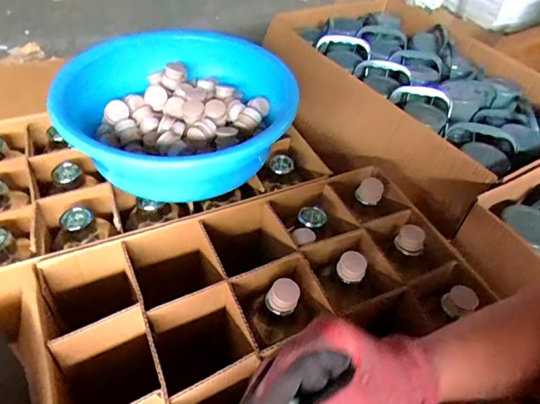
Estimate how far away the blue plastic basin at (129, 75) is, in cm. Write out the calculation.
Edges: (46, 107), (298, 107)
Physical size ≈ 44.0 cm
Size in pixels = 298 − 46 = 252 px
Focal length ≈ 440 px
Distance = focal length × physical size / size in pixels = 440 × 44.0 / 252 = 76.8 cm
